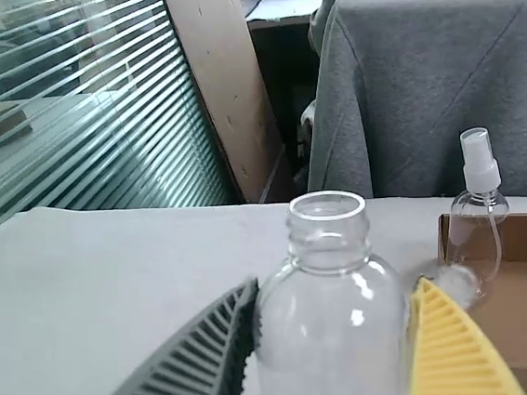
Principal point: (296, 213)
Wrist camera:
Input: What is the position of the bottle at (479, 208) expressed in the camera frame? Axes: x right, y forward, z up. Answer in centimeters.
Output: (13.2, 30.6, 0.4)
